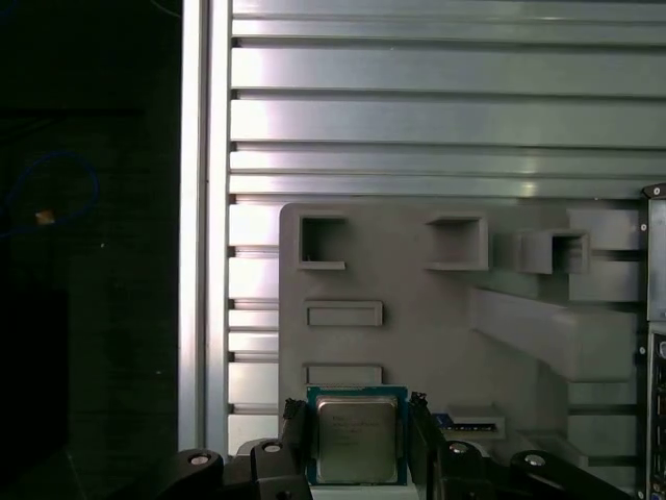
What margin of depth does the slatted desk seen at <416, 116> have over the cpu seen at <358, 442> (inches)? Roughly 6.6 in
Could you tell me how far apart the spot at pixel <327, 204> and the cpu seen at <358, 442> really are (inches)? Roughly 7.7 in
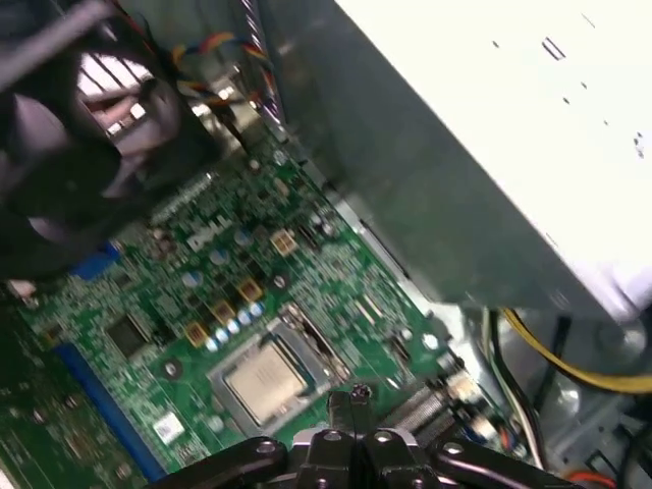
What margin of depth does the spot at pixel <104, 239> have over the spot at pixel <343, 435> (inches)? Roughly 2.5 in
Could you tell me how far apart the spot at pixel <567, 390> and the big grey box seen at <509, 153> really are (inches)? Roughly 7.8 in
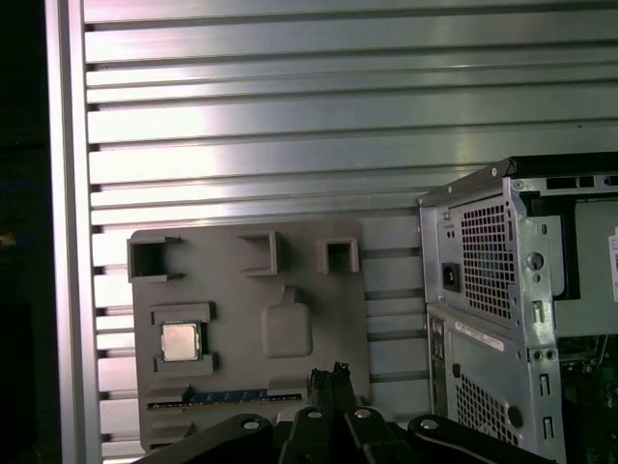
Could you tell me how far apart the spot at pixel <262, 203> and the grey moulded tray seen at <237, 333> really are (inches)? Roughly 5.0 in
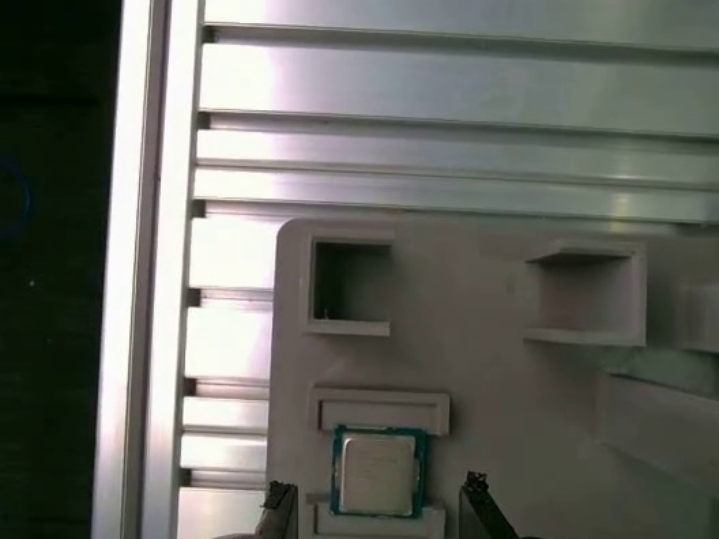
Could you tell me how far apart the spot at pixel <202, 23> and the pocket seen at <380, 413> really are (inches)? Roughly 7.5 in
